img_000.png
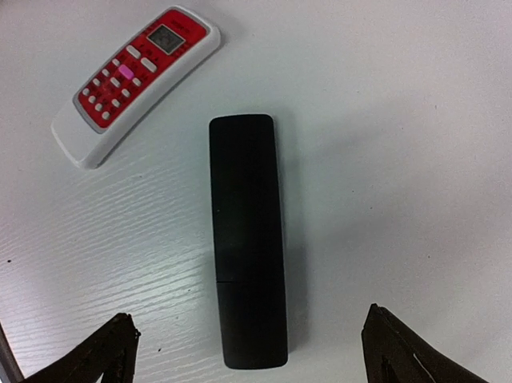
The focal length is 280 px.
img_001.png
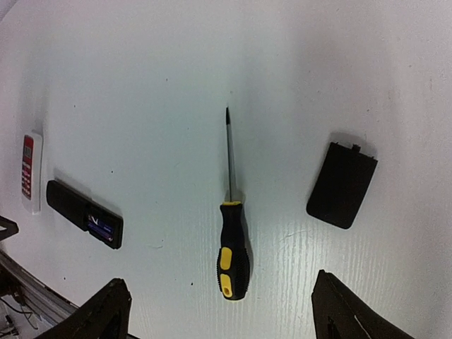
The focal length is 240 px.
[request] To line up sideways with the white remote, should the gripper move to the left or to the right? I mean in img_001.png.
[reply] Left
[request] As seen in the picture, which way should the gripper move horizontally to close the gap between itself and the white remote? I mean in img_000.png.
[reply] Left
